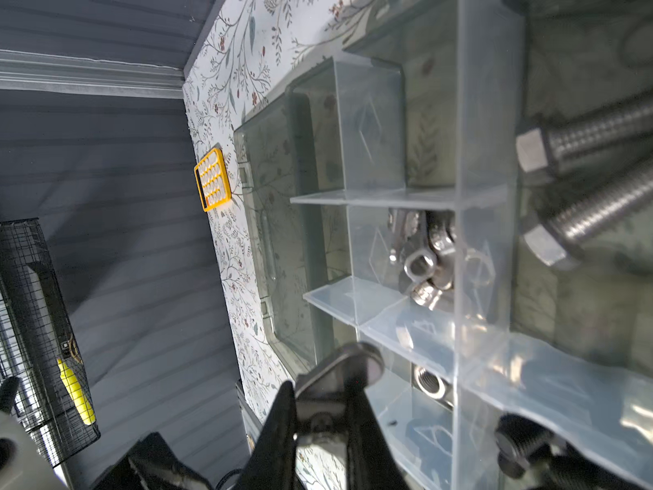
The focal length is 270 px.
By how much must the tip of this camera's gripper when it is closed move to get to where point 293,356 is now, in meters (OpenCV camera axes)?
(-0.046, 0.100, 0.299)

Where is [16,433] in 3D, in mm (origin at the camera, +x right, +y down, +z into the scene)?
(-174, 99, 153)

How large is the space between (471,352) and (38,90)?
77.1cm

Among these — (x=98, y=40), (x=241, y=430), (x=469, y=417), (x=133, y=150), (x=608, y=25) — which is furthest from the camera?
(x=241, y=430)

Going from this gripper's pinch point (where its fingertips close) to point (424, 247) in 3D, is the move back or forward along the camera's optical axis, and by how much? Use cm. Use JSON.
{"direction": "forward", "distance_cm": 6.6}

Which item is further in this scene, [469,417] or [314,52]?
[314,52]

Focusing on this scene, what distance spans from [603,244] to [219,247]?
599mm

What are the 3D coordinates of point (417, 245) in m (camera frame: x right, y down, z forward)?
(0.054, 0.000, 0.164)

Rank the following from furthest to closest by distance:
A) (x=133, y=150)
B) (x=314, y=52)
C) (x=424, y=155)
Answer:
(x=133, y=150) > (x=314, y=52) > (x=424, y=155)

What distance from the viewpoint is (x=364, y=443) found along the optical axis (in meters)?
0.07

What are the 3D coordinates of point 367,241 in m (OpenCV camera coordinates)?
(0.024, -0.002, 0.167)

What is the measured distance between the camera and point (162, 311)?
2.145 ft

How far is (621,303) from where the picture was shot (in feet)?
0.39

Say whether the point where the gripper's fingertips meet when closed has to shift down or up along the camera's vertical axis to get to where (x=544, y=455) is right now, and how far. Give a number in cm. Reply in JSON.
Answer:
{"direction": "down", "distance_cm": 5.1}

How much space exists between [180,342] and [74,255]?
28.9 cm

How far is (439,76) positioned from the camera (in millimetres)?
155

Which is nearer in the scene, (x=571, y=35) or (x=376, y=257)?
(x=571, y=35)

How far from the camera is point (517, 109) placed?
0.411 feet

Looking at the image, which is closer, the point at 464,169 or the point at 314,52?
the point at 464,169

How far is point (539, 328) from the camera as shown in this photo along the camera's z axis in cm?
14.4

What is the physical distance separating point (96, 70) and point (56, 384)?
578mm

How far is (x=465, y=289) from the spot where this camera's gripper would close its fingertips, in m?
0.07

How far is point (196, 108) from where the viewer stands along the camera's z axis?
1.688ft

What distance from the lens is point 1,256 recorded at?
18.61 inches

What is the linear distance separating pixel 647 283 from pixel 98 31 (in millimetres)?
680

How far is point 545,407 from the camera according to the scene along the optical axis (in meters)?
0.11

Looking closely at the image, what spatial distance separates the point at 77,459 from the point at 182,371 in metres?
0.24
